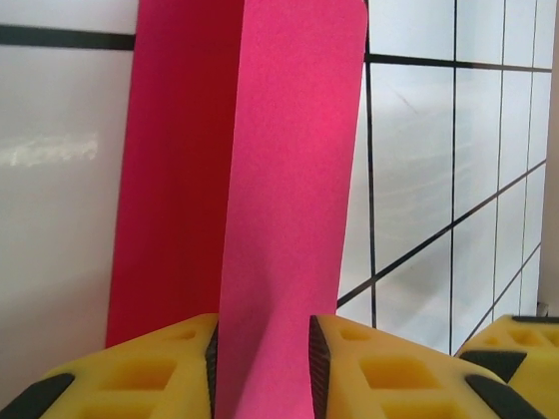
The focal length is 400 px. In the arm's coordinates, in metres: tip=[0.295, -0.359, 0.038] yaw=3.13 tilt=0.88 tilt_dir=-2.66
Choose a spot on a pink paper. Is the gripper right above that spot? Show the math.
Pink paper: pixel (303, 10)
Where the gripper would land: (254, 325)
Gap right in the picture ≈ 0.017 m
Gap up in the picture ≈ 0.079 m
Picture right, in the arm's axes = (cos(yaw), sin(yaw)) = (cos(3.13), sin(3.13)) = (-1.000, 0.012)
Picture up, in the arm's axes = (-sin(yaw), cos(yaw)) = (-0.012, -1.000)
Move = gap right × picture right + gap up × picture up = 0.017 × (-1.000, 0.012) + 0.079 × (-0.012, -1.000) = (-0.018, -0.079) m
New position = tip + move = (0.295, -0.359) + (-0.018, -0.079) = (0.277, -0.438) m
Length of the move = √((-0.018)² + (-0.079)²) = 0.081 m
Lined up (within 0.02 m)? 0.081 ≥ 0.02, so no
